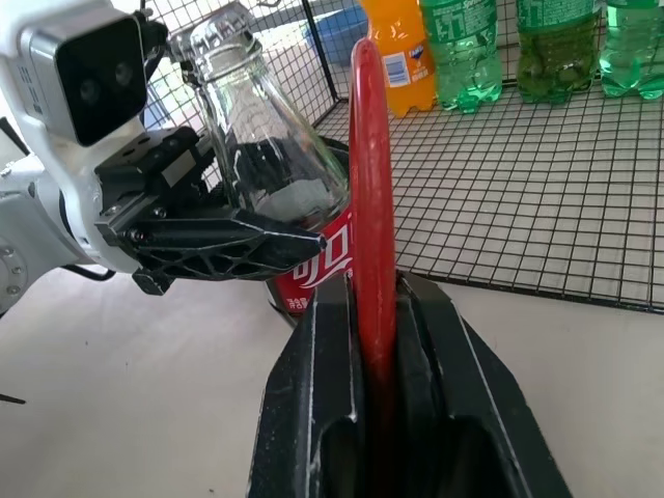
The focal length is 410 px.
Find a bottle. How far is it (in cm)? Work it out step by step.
Location: (460, 26)
Edges: (434, 57), (496, 51)
Size in the image = sqrt((496 - 434)^2 + (57 - 51)^2) = 62 px
Real size: about 5.2 cm
Distance = focal length * real size / size in the image = 410 * 5.2 / 62 = 34.4 cm
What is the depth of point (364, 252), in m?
0.068
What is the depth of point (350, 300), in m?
0.075
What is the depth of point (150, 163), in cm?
16.0
